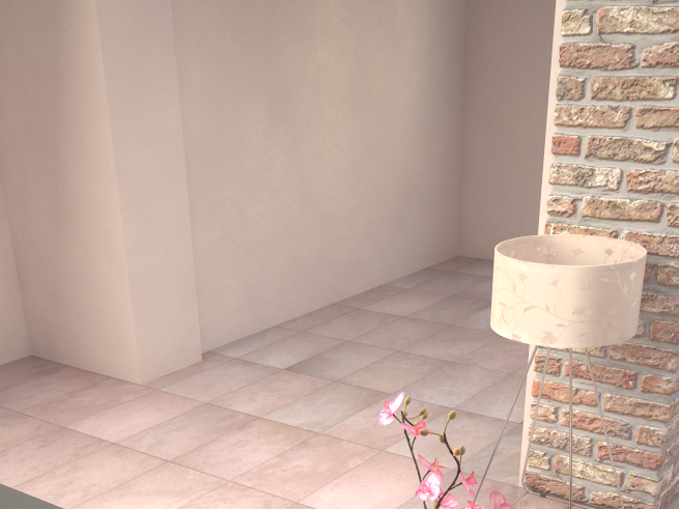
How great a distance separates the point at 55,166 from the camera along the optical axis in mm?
4097

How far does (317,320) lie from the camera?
498cm

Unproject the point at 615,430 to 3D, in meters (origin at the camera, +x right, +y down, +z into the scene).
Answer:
(0.83, 0.52, 2.79)

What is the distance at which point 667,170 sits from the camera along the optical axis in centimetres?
261

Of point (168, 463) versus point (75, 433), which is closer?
point (168, 463)

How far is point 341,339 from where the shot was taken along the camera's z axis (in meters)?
4.65

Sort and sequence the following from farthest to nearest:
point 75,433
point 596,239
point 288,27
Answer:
point 288,27
point 75,433
point 596,239

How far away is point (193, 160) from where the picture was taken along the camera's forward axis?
4342 mm

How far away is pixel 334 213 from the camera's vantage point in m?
5.23

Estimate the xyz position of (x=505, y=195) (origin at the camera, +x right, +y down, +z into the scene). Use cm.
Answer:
(103, -34, 614)

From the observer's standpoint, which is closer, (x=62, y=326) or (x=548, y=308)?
(x=548, y=308)

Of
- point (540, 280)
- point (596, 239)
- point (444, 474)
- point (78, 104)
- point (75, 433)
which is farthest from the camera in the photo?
point (78, 104)

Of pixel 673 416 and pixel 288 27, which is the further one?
pixel 288 27

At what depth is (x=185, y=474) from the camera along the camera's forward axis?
3.16m

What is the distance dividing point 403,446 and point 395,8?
287cm

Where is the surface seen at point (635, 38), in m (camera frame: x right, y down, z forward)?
(0.75, -0.52, 2.62)

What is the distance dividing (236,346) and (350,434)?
4.07 feet

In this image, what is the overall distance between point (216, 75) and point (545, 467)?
2365 mm

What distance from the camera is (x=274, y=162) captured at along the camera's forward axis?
4.79m

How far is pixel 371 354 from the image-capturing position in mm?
4423

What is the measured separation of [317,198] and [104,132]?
1471 mm

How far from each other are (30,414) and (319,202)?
1990mm

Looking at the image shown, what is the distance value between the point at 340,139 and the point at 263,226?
2.39ft
